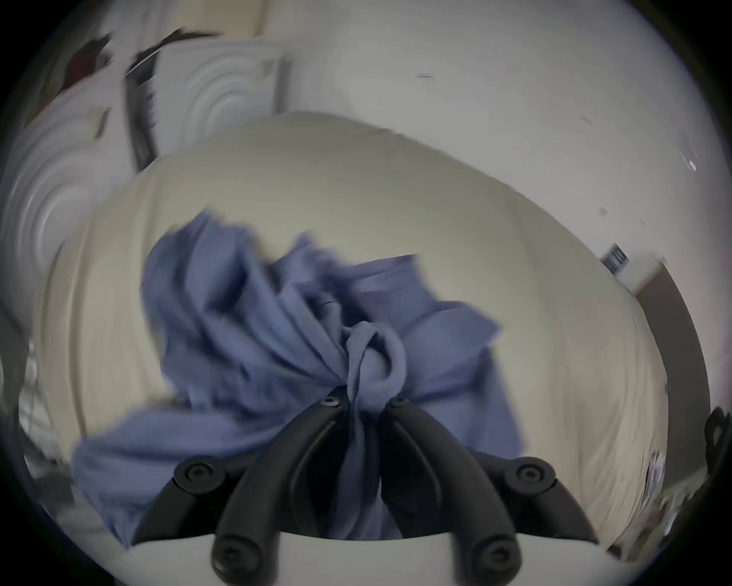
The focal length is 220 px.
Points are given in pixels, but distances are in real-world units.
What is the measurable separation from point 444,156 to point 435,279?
72.7cm

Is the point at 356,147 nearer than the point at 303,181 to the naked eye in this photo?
No

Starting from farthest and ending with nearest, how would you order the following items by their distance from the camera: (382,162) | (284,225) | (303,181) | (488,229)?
(382,162)
(488,229)
(303,181)
(284,225)

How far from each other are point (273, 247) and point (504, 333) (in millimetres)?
273

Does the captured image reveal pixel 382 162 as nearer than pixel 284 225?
No

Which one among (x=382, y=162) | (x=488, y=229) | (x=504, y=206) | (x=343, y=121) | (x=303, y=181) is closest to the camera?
(x=303, y=181)

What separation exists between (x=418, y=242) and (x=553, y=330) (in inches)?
9.80

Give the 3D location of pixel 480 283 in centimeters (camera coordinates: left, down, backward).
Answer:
(-14.7, -1.4, -25.5)

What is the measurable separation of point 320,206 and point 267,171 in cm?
14.0

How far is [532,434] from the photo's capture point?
0.490 ft

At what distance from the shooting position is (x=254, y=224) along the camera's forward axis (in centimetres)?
22.3

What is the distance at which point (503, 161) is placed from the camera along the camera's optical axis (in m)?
0.646

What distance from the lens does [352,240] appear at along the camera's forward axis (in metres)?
0.243

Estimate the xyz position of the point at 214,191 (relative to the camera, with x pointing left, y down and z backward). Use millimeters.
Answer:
(224, -152, -246)

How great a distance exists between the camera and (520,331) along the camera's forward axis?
224mm

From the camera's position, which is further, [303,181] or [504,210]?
[504,210]

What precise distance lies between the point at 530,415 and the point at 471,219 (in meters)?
0.335

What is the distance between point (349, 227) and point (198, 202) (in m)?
0.223

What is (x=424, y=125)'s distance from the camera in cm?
66.9

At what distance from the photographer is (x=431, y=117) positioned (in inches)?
25.09

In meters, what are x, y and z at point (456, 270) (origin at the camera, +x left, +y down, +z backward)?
(-0.113, -0.030, -0.257)

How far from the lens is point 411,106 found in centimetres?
62.8

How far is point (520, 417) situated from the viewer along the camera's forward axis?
15.8 centimetres
